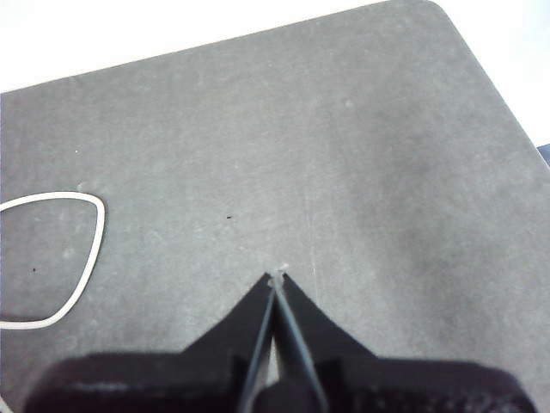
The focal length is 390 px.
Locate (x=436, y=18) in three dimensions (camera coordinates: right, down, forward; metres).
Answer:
(0.219, -0.266, 0.554)

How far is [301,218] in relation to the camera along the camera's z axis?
43.7cm

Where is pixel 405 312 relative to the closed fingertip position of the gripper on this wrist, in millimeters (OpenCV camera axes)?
(123, 81, 252)

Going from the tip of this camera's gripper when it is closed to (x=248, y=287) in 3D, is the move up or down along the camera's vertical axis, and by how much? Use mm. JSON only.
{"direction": "down", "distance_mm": 61}

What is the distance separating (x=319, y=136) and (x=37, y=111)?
1.255ft

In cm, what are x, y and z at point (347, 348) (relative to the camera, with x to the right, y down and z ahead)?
(1.4, 3.1, 8.4)

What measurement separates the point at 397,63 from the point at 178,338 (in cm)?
43.7

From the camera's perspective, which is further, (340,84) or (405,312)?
(340,84)

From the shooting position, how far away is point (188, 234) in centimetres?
43.8

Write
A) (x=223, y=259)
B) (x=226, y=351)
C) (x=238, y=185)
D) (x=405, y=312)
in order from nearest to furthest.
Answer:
(x=226, y=351) → (x=405, y=312) → (x=223, y=259) → (x=238, y=185)

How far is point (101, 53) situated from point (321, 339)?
22.56 inches

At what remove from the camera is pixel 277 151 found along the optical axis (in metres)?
0.477

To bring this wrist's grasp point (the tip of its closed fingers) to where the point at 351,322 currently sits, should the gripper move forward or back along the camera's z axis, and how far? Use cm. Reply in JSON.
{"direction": "forward", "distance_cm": 25.2}

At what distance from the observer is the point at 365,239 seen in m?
0.421

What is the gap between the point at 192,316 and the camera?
0.398 metres

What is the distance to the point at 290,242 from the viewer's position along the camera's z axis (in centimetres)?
42.6

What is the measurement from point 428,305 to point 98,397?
1.259 feet

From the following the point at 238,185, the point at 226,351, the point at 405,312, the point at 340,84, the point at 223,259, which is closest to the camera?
the point at 226,351

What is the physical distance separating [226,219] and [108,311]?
15.5 cm

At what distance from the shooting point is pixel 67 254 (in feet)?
1.428

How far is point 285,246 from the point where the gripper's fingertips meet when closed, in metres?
0.291

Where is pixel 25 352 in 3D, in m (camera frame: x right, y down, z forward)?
(-0.259, 0.149, 0.392)

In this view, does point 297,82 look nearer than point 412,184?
No

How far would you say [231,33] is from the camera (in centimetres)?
56.2

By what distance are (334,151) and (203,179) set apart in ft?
0.535

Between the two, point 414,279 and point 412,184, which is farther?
point 412,184

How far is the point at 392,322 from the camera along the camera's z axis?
38.3cm
